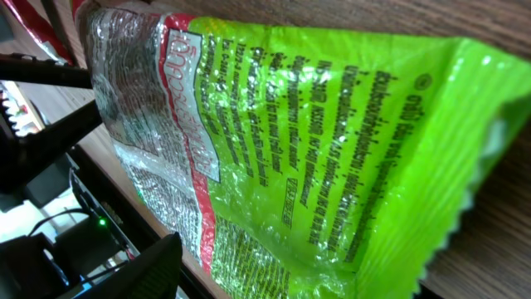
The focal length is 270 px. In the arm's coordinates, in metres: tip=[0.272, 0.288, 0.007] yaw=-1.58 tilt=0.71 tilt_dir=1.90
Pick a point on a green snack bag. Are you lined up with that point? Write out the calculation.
Green snack bag: pixel (310, 139)
Where the gripper would land if lowered vertically: (266, 243)
Offset right in the image ≈ 0.010 m
Offset up in the image ≈ 0.047 m
Image right, in the arm's axes = (cos(yaw), sin(yaw)) = (cos(-1.58), sin(-1.58)) = (-0.009, -1.000)
Image up, in the arm's axes = (-sin(yaw), cos(yaw)) = (1.000, -0.009)
Move = offset right * image right + offset up * image up = 0.010 * (-0.009, -1.000) + 0.047 * (1.000, -0.009) = (0.047, -0.010) m
New position = tip + move = (0.272, 0.288) + (0.047, -0.010) = (0.319, 0.278) m
Distance to move = sqrt(0.047^2 + (-0.010)^2) = 0.048 m
Lined up (within 0.02 m)? 0.048 >= 0.02, so no
